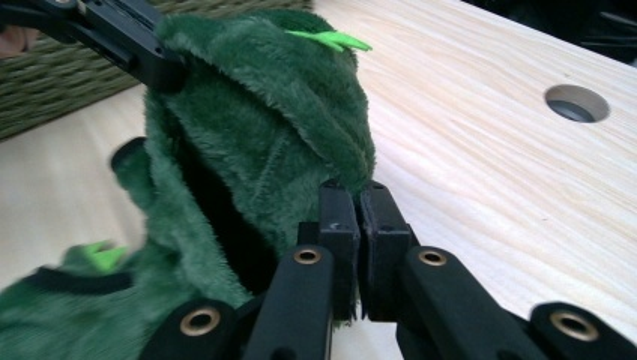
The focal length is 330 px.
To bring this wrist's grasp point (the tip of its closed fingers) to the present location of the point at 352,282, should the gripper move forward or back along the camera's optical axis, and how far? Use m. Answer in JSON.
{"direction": "back", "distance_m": 0.038}

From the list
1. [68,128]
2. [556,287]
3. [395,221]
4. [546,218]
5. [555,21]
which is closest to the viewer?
[395,221]

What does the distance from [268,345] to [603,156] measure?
0.989ft

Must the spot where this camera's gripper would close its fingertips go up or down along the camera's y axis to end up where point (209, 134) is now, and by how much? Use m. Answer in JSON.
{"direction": "up", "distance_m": 0.023}

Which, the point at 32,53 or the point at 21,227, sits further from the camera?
the point at 32,53

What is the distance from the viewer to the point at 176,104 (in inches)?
4.99

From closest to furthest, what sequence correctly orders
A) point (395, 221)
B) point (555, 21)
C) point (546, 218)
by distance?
point (395, 221), point (546, 218), point (555, 21)

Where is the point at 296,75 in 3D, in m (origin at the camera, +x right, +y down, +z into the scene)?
(-0.006, -0.031, 0.097)

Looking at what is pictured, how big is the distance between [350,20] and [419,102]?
15.7 cm

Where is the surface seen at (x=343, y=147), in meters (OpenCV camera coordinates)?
(0.008, -0.010, 0.098)

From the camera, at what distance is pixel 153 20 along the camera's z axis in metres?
0.136

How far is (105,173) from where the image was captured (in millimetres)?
263

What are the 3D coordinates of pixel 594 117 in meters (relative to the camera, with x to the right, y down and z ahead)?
(0.237, -0.053, 0.278)

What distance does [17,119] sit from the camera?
286mm

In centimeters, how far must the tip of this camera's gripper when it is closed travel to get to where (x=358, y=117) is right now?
3.0

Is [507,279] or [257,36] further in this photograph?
[507,279]

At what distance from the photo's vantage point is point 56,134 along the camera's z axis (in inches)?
11.60

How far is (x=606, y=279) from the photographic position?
0.193 m

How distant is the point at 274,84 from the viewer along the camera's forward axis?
0.094 metres

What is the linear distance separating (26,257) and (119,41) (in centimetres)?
18.8

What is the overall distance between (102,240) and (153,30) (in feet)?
0.538

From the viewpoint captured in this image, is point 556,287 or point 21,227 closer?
point 556,287

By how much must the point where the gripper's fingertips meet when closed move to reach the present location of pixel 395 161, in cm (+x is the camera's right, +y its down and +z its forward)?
(5.2, -2.1, 14.1)

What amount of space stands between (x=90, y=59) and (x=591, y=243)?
1.355 ft

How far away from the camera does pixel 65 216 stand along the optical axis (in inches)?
9.50

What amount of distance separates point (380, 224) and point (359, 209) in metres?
0.018

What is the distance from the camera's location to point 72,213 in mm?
242
